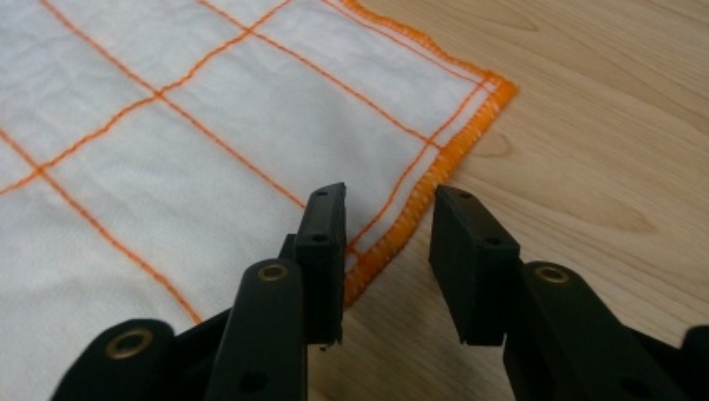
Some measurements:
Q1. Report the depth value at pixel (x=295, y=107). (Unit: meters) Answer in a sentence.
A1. Pixel (x=295, y=107) appears at a camera distance of 0.13 meters.

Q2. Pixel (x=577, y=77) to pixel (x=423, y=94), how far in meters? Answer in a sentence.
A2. A straight line from pixel (x=577, y=77) to pixel (x=423, y=94) would be 0.06 meters long.

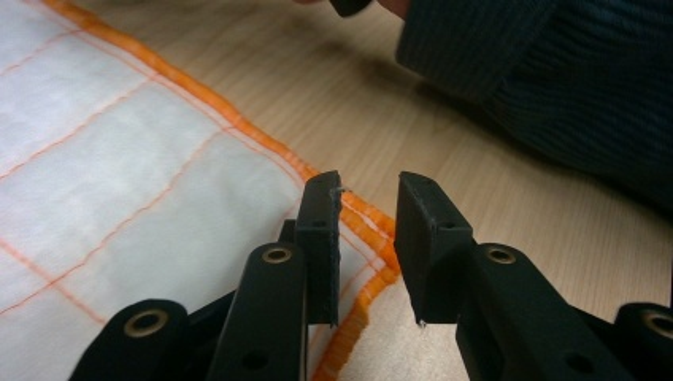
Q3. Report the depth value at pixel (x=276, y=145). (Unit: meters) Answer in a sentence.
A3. Pixel (x=276, y=145) appears at a camera distance of 0.16 meters.

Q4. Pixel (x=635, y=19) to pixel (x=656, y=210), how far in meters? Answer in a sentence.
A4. A straight line from pixel (x=635, y=19) to pixel (x=656, y=210) would be 0.11 meters long.

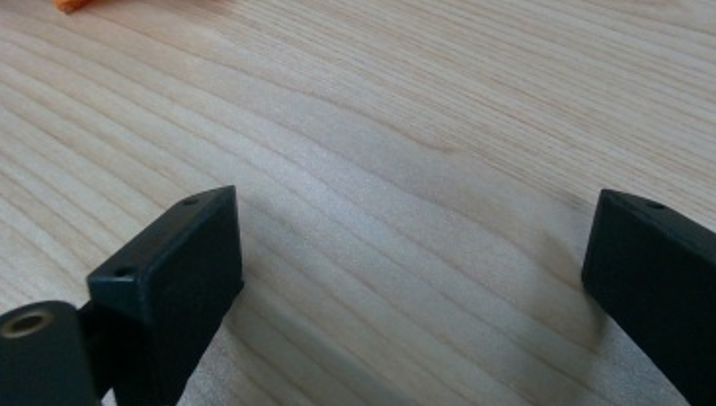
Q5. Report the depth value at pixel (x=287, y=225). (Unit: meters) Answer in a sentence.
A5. Pixel (x=287, y=225) appears at a camera distance of 0.11 meters.

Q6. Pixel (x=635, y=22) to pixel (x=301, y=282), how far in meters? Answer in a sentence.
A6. A straight line from pixel (x=635, y=22) to pixel (x=301, y=282) would be 0.14 meters long.

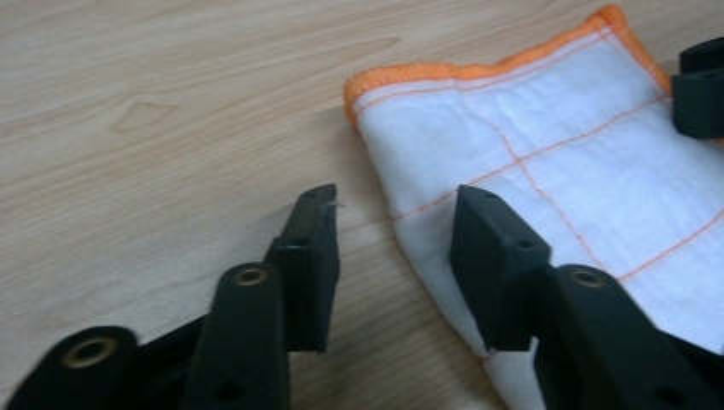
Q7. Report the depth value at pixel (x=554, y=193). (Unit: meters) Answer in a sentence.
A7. Pixel (x=554, y=193) appears at a camera distance of 0.10 meters.

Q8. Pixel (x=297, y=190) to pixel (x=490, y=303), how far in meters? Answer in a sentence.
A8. A straight line from pixel (x=297, y=190) to pixel (x=490, y=303) would be 0.07 meters long.

